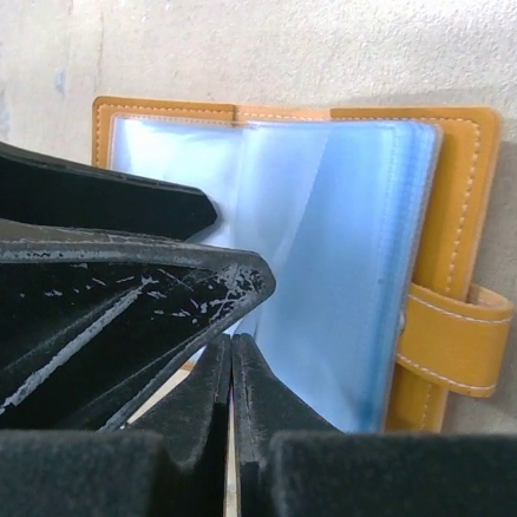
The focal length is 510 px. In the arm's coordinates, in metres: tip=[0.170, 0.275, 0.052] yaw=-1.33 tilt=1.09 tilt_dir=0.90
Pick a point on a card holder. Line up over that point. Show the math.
Card holder: at (451, 345)
Going straight down, the gripper lands at: (231, 344)
Gap right in the picture ≈ 0.054 m
Gap up in the picture ≈ 0.005 m
Picture right, in the arm's axes = (cos(yaw), sin(yaw)) = (cos(-1.33), sin(-1.33)) = (0.238, -0.971)
Picture up, in the arm's axes = (-sin(yaw), cos(yaw)) = (0.971, 0.238)
Move = gap right * picture right + gap up * picture up = 0.054 * (0.238, -0.971) + 0.005 * (0.971, 0.238) = (0.018, -0.051) m
New position = tip + move = (0.170, 0.275) + (0.018, -0.051) = (0.188, 0.224) m
Length of the move = sqrt(0.018^2 + (-0.051)^2) = 0.054 m
Lined up before moving (within 0.02 m)? 0.054 >= 0.02, so no
